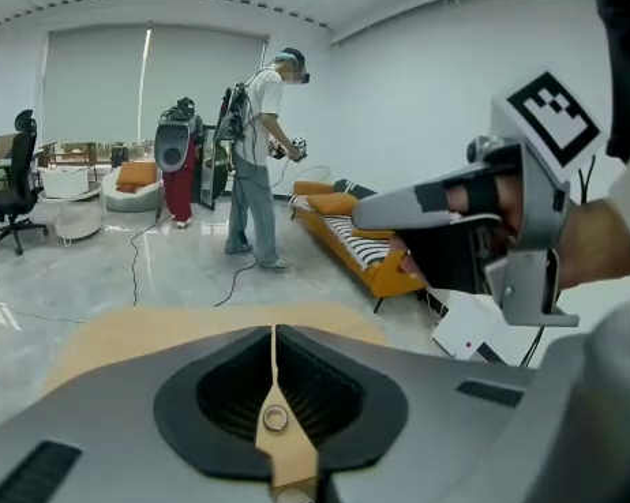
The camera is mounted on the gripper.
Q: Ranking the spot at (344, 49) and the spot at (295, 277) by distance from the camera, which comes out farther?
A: spot at (344, 49)
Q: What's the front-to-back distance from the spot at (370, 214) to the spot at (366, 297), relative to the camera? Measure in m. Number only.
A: 1.47
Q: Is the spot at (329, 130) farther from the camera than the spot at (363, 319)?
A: Yes.
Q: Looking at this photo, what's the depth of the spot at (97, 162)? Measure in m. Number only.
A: 1.78
